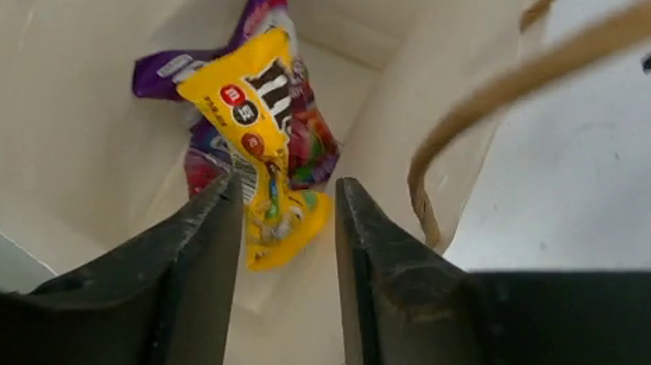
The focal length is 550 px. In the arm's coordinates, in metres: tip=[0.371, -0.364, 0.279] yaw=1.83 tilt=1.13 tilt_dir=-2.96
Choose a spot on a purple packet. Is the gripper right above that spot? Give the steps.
Purple packet: pixel (169, 75)
Where the gripper would land: (247, 233)
Gap right in the image ≈ -0.053 m
Gap up in the image ≈ 0.089 m
Image right, in the arm's axes = (cos(yaw), sin(yaw)) = (cos(1.83), sin(1.83)) = (-0.256, 0.967)
Image up, in the arm's axes = (-sin(yaw), cos(yaw)) = (-0.967, -0.256)
Move = gap right * image right + gap up * image up = -0.053 * (-0.256, 0.967) + 0.089 * (-0.967, -0.256) = (-0.072, -0.074) m
New position = tip + move = (0.371, -0.364) + (-0.072, -0.074) = (0.299, -0.438) m
Distance to move = sqrt((-0.072)^2 + (-0.074)^2) = 0.103 m
Lined up (within 0.02 m)? 0.103 >= 0.02, so no
